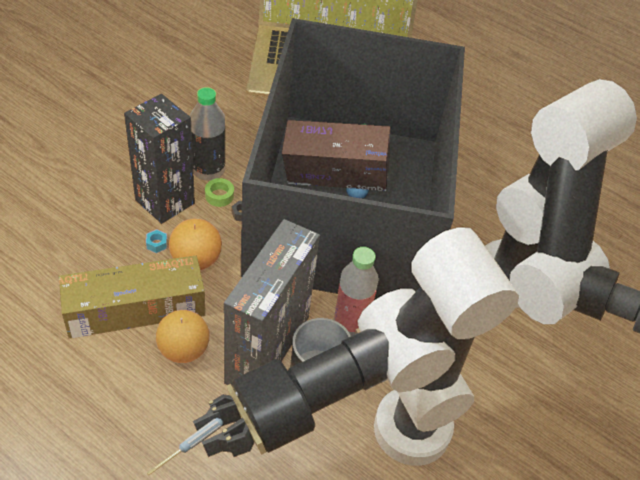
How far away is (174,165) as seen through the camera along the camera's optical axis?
1302mm

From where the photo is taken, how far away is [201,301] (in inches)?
48.55

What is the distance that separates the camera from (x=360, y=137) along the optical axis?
1.347 metres

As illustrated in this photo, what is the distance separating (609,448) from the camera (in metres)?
1.181

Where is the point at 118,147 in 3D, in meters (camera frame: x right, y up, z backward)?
(-0.364, 0.167, -1.482)

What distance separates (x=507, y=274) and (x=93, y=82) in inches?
34.12

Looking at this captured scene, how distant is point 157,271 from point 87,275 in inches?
4.01

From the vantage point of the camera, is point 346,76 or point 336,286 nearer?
point 336,286

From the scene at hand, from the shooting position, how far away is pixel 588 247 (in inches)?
43.19

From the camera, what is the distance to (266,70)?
163.8 cm

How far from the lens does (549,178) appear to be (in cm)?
110.4

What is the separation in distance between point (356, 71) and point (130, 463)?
0.770 m

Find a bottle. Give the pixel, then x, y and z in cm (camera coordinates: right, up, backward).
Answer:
[356, 289], at (5.2, -7.1, -117.3)

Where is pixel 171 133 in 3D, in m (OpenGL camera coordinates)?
(-0.226, 0.162, -1.248)

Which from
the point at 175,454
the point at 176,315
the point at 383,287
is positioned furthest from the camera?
the point at 383,287

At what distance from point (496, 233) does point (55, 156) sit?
0.788m

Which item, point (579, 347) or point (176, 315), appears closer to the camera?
point (176, 315)

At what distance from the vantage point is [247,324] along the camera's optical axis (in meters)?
1.048
